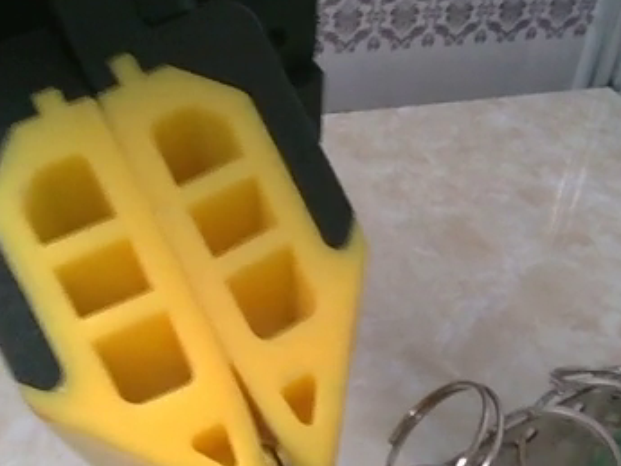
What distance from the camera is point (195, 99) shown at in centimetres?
10.1

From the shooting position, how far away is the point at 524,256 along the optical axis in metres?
0.523

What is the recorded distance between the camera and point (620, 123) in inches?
27.91

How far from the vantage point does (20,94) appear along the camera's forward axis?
100mm

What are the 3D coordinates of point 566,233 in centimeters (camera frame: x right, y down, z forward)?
(19.6, 0.1, 54.9)

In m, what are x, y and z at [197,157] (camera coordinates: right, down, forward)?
(-0.017, -0.011, 0.107)

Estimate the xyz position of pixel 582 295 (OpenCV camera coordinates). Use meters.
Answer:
(0.187, 0.044, 0.488)

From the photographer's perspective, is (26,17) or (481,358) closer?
(26,17)

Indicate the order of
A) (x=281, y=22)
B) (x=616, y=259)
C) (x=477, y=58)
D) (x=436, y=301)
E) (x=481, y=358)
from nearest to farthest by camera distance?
(x=281, y=22)
(x=481, y=358)
(x=436, y=301)
(x=616, y=259)
(x=477, y=58)

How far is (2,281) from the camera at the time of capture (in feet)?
0.295

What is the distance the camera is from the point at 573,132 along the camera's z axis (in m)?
0.688

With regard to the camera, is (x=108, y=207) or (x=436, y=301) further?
(x=436, y=301)

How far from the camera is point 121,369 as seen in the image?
97 millimetres

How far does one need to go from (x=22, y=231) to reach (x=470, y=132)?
2.053ft

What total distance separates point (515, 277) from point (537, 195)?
0.117 meters

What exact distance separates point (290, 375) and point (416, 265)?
0.422 m

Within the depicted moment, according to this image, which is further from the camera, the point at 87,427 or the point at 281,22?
the point at 281,22

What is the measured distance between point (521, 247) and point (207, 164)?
457 millimetres

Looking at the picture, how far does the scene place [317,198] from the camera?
0.102 meters

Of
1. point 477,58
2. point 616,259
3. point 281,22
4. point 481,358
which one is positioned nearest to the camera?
point 281,22

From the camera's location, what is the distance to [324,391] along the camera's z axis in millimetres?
96

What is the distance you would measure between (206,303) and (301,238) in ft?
0.053

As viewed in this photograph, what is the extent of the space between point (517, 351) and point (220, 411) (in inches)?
14.98
